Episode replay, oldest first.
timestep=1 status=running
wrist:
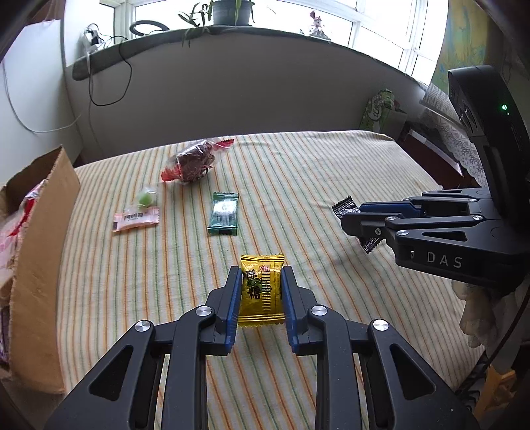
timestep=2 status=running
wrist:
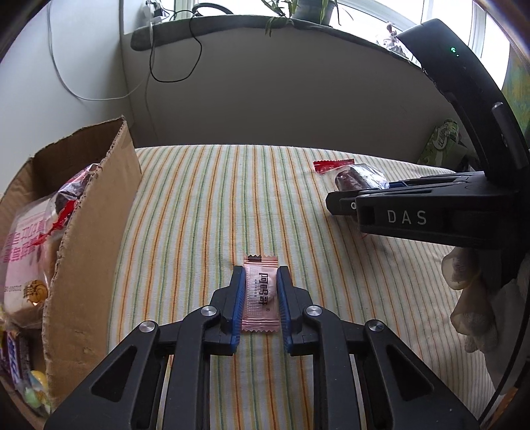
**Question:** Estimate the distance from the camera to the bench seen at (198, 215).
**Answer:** about 6 inches

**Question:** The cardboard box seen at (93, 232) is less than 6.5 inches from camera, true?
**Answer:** yes

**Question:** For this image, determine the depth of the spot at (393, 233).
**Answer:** about 3 inches

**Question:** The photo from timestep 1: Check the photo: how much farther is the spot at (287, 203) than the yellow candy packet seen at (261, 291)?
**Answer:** about 3 inches

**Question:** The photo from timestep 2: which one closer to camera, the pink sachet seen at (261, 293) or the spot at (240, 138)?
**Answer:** the pink sachet seen at (261, 293)

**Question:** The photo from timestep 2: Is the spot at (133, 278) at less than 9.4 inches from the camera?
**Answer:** yes

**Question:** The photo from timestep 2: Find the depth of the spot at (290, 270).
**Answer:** about 5 inches

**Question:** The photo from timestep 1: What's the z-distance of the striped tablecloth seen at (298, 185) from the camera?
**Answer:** about 9 inches

